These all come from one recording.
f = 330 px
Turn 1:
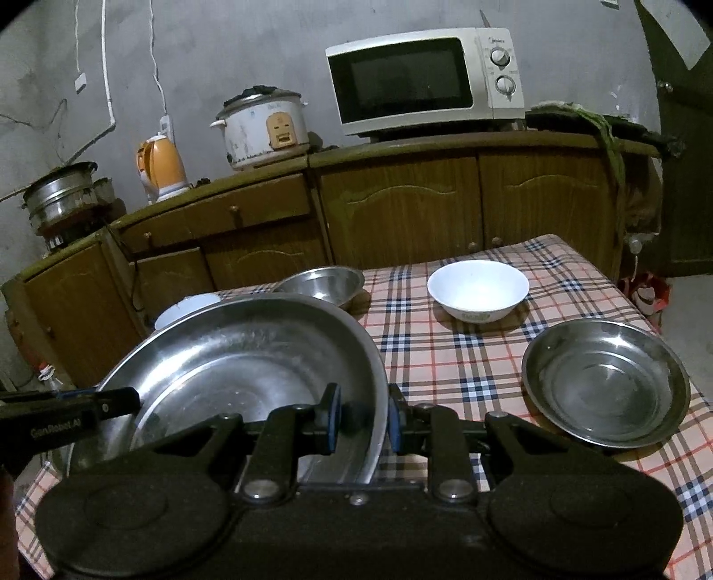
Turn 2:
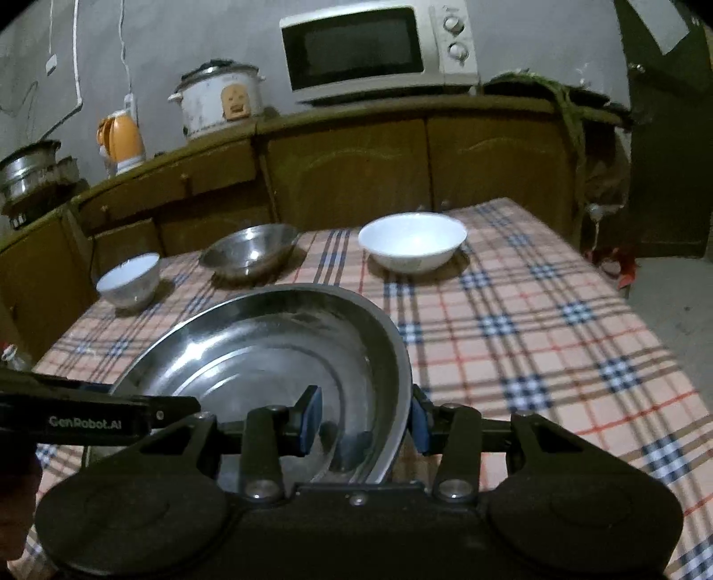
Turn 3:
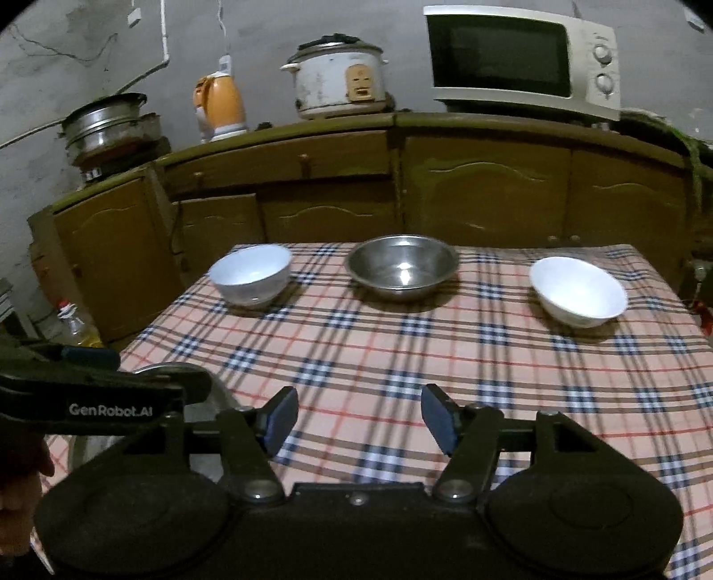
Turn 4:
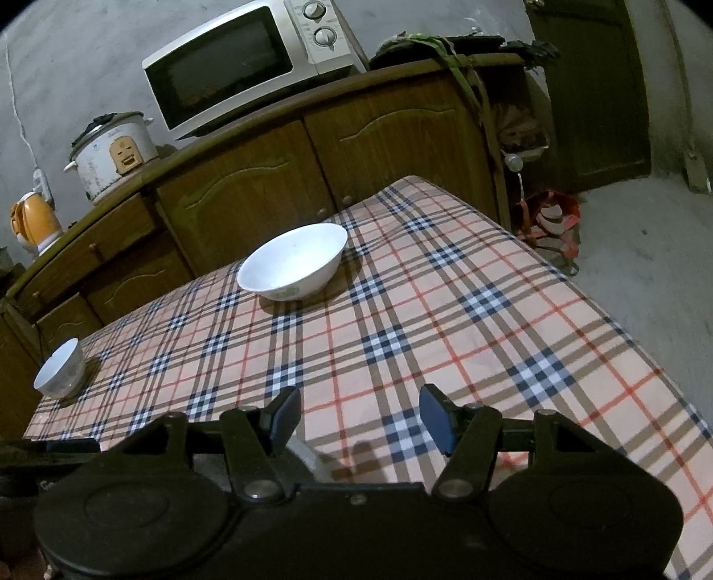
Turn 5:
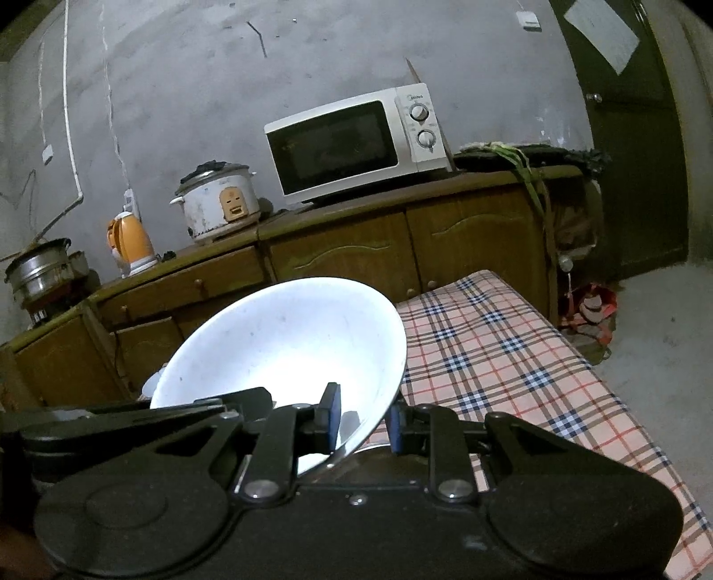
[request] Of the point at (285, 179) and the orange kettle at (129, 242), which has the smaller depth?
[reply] The point at (285, 179)
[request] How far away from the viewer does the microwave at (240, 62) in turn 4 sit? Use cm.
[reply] ~55.3 centimeters
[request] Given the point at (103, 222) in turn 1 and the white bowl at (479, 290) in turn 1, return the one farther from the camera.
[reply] The point at (103, 222) in turn 1
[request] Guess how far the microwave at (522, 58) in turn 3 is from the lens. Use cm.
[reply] ~50.6 centimeters
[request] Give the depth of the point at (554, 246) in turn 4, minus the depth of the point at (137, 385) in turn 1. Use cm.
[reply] 70.9 centimeters
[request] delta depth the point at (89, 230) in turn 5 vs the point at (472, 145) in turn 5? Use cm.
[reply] ~48.9 centimeters
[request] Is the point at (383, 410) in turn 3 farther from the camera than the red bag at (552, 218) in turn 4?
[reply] No
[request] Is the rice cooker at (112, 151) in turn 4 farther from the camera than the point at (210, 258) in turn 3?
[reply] No
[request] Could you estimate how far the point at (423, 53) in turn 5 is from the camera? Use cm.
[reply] ~100.2 centimeters
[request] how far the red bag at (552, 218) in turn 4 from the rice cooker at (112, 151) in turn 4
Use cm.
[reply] ~134.1 centimeters
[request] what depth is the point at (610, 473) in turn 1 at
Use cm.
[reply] ~4.8 centimeters
